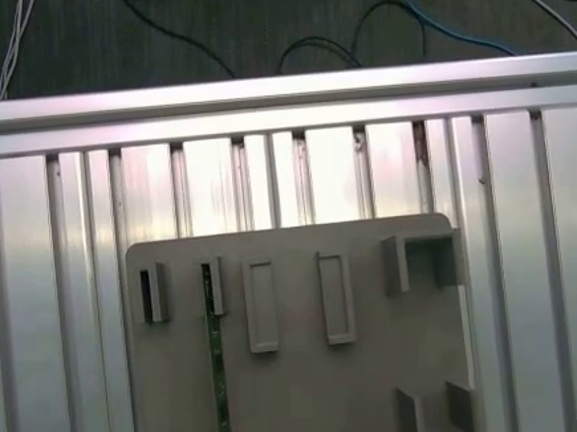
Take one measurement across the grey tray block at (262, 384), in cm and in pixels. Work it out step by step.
Actual size ≈ 20.9 cm
Edges: (135, 397), (465, 365)
Apparent size = sqrt((465 - 135)^2 + (397 - 365)^2) = 332 px
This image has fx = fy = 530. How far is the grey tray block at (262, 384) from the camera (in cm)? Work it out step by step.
Distance from the camera = focal length * actual size / apparent size = 530 * 20.9 / 332 = 33.4 cm
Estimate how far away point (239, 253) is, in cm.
32.9
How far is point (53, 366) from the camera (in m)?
0.331
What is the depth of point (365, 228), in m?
0.334
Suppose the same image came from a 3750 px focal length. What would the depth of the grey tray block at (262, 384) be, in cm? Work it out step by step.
Distance from the camera = focal length * actual size / apparent size = 3750 * 20.9 / 332 = 236.1 cm
